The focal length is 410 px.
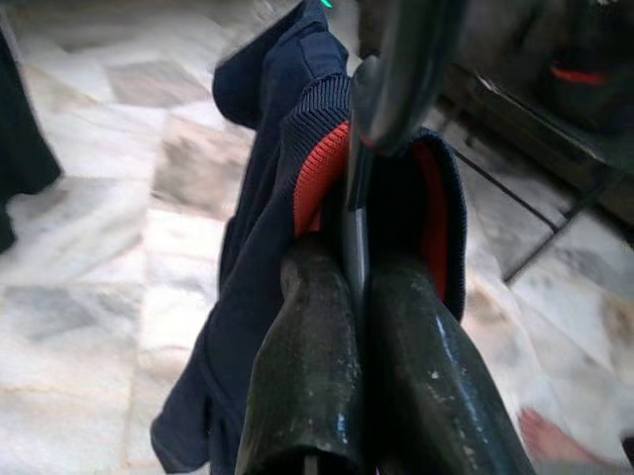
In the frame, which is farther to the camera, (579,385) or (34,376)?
(579,385)

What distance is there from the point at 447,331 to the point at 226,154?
1146 millimetres

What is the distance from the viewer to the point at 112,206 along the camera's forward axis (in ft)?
3.142

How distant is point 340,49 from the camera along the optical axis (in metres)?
0.210

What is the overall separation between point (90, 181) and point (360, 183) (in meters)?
1.086

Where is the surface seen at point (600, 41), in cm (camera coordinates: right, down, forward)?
(57.1, -39.8, 81.0)

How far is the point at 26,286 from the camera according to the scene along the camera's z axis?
0.806 m

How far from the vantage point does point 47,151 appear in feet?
2.766

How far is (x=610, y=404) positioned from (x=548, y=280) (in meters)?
0.329

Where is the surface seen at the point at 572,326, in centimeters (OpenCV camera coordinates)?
(65.2, 23.3, 102.9)

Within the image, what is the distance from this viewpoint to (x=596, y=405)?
905mm

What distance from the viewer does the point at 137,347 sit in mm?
781

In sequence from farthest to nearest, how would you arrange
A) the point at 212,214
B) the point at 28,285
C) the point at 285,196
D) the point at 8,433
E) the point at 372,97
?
the point at 212,214 → the point at 28,285 → the point at 8,433 → the point at 285,196 → the point at 372,97

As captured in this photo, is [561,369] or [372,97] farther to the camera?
[561,369]

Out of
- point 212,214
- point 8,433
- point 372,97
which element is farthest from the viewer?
point 212,214

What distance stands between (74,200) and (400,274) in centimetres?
106.3

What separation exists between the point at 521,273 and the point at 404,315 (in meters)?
1.172

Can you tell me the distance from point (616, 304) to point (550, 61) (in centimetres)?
70.0

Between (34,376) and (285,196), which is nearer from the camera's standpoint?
(285,196)

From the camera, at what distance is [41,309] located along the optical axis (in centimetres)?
78.7

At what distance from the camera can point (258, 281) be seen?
111 mm

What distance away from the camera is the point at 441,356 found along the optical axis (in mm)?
57

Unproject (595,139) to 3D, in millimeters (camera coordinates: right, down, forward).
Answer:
(603, -214, 870)
